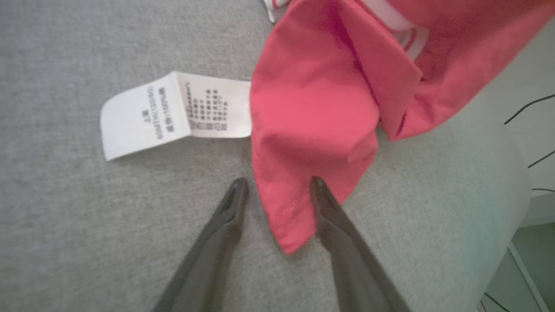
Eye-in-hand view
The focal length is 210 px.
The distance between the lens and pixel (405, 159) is 17 cm.
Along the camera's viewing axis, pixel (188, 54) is 11 cm out.
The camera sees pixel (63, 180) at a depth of 7 cm.
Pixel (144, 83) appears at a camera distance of 9 cm.
